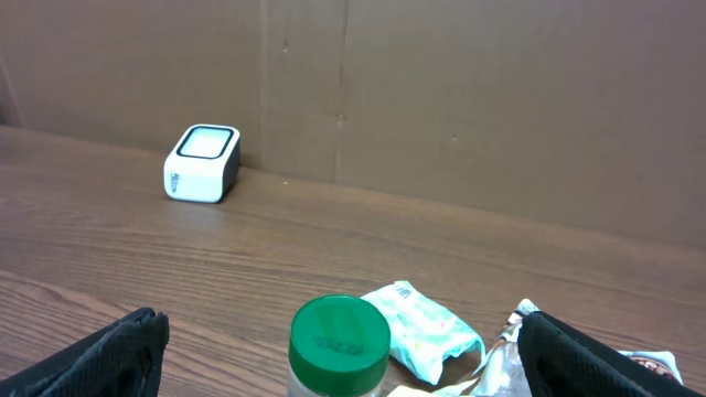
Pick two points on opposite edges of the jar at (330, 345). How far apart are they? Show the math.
True size ~ 6.1 cm
Edges: (289, 345), (389, 345)
Size in pixels = 389 - 289 = 100 px
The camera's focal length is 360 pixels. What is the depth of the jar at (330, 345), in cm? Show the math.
Depth = focal length * true size / size in pixels = 360 * 6.1 / 100 = 22.0 cm
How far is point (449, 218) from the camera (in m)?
0.565
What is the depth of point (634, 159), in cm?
52.2
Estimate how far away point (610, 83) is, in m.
0.493
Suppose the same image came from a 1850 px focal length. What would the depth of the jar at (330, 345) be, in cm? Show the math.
Depth = focal length * true size / size in pixels = 1850 * 6.1 / 100 = 112.8 cm
